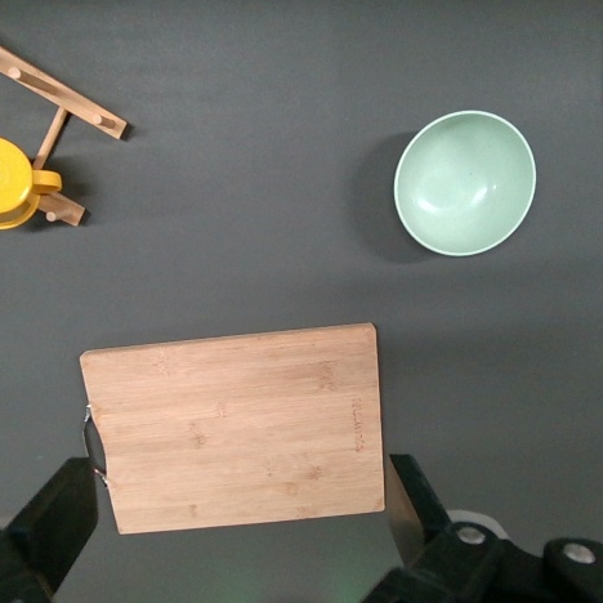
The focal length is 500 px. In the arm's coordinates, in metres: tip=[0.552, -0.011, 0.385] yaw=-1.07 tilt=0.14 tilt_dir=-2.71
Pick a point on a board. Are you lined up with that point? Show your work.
Board: at (249, 428)
Spot straight below the gripper: (268, 275)
Gap right in the image ≈ -0.025 m
Gap up in the image ≈ -0.178 m
Image right, in the arm's axes = (cos(yaw), sin(yaw)) = (cos(-1.07), sin(-1.07)) = (0.480, -0.877)
Image up, in the arm's axes = (-sin(yaw), cos(yaw)) = (0.877, 0.480)
Move = gap right × image right + gap up × image up = -0.025 × (0.480, -0.877) + (-0.178) × (0.877, 0.480) = (-0.168, -0.064) m
New position = tip + move = (0.552, -0.011) + (-0.168, -0.064) = (0.384, -0.075) m
Length of the move = √((-0.168)² + (-0.064)²) = 0.180 m
Lined up (within 0.02 m)? 0.180 ≥ 0.02, so no
